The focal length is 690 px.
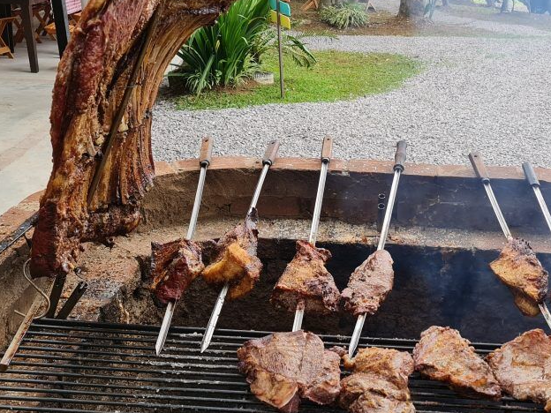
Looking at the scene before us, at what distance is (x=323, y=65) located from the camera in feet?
42.5

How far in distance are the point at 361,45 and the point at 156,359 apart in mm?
13541

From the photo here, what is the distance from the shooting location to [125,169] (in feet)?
11.1

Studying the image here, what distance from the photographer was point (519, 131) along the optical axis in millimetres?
8691

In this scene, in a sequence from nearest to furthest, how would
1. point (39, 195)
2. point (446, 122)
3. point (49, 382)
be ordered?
point (49, 382) → point (39, 195) → point (446, 122)

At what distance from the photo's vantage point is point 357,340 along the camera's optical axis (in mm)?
2944

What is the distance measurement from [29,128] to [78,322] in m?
5.91

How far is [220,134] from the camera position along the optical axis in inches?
328

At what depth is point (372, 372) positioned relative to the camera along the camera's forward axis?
2690 millimetres

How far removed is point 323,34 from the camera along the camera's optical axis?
1689cm

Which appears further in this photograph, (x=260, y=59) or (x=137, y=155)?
(x=260, y=59)

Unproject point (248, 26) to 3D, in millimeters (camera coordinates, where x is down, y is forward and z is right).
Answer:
(-2710, 10629, -379)

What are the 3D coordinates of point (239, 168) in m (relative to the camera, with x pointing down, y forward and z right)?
(-0.25, 4.62, -0.22)

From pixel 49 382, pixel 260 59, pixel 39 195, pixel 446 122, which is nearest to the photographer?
pixel 49 382

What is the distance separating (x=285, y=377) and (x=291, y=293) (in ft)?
2.20

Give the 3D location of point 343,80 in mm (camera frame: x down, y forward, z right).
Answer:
(-2122, 11699, 1152)

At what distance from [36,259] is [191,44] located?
765 cm

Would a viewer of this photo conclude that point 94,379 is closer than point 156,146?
Yes

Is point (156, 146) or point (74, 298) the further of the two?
point (156, 146)

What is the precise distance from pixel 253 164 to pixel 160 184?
2.00 ft

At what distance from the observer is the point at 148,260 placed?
4.09 meters

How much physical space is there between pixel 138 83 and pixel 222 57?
7.44 meters

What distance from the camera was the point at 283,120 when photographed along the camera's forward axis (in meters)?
9.02
